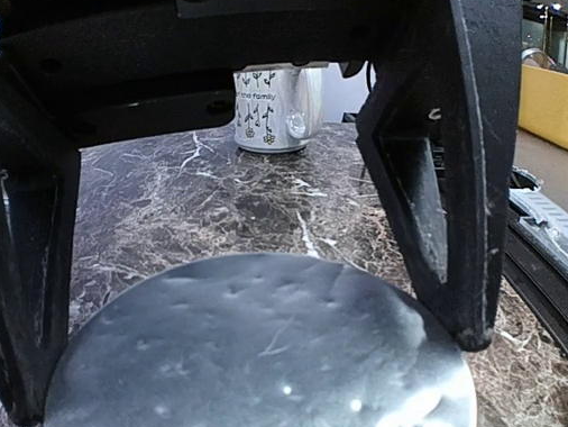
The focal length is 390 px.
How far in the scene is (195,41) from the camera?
0.259ft

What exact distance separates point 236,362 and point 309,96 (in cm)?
35.8

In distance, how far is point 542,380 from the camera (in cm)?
13.4

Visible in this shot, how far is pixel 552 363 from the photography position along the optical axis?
142mm

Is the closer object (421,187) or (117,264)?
(421,187)

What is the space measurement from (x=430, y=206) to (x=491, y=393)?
9.7 cm

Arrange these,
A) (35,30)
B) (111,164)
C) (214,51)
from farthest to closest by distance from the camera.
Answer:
(111,164) > (214,51) > (35,30)

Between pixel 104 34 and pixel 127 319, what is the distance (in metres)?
0.060

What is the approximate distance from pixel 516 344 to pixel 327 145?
12.75 inches

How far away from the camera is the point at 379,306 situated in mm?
79

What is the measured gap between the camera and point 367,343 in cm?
6.9

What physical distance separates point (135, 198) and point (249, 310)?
0.246 metres

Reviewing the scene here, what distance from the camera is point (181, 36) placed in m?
0.076

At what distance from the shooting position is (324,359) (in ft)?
0.217

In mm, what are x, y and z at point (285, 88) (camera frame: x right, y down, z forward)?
(3, -126, 375)

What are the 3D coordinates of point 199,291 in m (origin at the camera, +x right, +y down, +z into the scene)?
(-0.019, 0.017, 0.083)

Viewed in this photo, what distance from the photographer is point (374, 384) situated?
60mm

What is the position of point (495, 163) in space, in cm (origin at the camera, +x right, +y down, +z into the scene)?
(3.7, -0.9, 6.1)

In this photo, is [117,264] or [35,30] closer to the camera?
[35,30]

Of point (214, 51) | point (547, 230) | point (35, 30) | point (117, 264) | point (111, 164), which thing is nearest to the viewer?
point (35, 30)

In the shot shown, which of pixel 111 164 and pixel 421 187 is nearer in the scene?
pixel 421 187

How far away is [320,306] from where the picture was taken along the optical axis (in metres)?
0.080

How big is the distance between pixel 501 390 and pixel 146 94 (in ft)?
0.549
